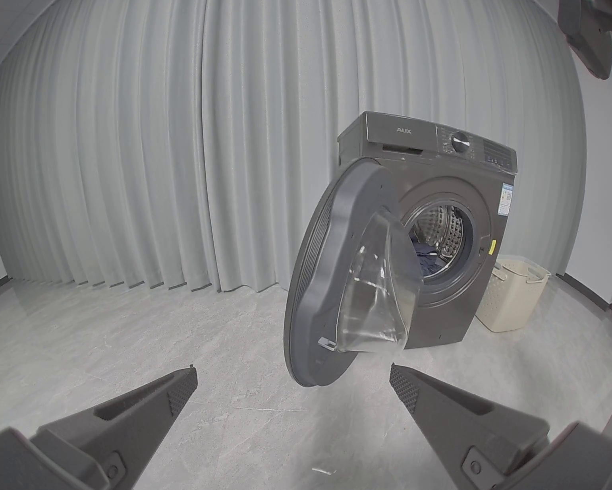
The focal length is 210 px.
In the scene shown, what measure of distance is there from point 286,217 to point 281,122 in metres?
0.475

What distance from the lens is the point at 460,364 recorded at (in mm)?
679

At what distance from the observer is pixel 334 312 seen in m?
0.276

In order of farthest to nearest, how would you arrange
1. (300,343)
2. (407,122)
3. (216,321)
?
(216,321)
(407,122)
(300,343)

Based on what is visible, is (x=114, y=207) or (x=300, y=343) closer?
(x=300, y=343)

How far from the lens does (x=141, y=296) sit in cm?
109.2

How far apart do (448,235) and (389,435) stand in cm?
81.0

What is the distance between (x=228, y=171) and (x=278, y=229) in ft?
1.348

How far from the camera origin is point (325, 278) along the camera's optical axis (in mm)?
242

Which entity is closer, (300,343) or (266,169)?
(300,343)

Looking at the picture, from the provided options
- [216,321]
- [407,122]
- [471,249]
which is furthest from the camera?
[216,321]

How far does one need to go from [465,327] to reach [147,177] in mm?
1752

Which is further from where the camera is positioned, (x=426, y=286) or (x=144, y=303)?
(x=144, y=303)

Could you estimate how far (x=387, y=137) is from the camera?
504 millimetres

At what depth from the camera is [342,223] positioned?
25.0 cm

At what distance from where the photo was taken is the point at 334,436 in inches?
17.88

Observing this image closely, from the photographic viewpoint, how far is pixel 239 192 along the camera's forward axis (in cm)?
104.6

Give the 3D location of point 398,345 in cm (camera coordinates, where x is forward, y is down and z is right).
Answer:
(28.7, 15.4, 14.9)

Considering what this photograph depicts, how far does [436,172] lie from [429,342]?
0.681m

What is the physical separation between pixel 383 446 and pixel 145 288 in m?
1.596

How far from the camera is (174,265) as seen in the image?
1156 millimetres

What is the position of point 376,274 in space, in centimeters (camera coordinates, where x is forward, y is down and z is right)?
(28.9, 4.1, 10.2)

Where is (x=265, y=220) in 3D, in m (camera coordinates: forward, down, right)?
(1.128, -0.138, -0.221)
